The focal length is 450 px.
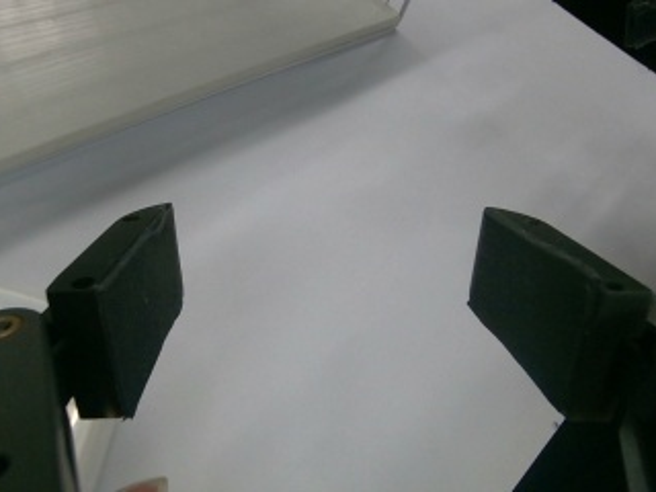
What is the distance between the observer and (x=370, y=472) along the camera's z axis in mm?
215

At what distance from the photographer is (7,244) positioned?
218 mm

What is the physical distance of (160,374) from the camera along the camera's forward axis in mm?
209

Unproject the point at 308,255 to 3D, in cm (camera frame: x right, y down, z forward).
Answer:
(-1.2, 0.6, 26.5)

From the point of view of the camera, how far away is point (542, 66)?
0.441 meters

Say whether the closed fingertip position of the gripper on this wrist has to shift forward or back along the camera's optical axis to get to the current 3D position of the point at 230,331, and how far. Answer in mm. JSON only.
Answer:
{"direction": "forward", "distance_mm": 121}

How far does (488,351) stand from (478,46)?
0.303 m

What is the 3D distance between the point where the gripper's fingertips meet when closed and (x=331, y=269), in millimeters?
158

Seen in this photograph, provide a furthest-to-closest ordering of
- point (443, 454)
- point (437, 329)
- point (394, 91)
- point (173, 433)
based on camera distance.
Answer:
point (394, 91)
point (437, 329)
point (443, 454)
point (173, 433)

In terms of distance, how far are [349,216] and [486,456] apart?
15.5 cm

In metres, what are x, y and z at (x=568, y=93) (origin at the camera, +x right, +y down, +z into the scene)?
(0.224, -0.143, 0.430)

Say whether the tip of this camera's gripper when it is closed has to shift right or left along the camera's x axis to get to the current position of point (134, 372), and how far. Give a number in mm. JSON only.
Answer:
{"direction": "left", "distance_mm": 32}

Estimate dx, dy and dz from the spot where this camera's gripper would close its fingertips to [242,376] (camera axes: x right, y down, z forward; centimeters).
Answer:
(-4.0, 7.0, 11.2)

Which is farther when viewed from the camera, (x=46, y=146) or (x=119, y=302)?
(x=46, y=146)

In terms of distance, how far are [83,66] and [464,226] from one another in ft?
0.889

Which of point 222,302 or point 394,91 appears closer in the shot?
point 222,302

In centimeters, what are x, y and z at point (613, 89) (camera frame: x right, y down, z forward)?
(27.9, -15.4, 45.3)

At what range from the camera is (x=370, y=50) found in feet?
1.251

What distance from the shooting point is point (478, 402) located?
0.816ft

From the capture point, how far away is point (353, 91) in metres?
0.349

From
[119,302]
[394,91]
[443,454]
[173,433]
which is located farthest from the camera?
[394,91]

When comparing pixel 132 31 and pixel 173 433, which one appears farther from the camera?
pixel 132 31

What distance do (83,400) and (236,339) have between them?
157mm

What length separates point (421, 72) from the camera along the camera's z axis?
0.384m

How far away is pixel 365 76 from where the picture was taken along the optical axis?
1.185 ft

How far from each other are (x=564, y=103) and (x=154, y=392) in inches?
16.40

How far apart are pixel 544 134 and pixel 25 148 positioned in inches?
15.09
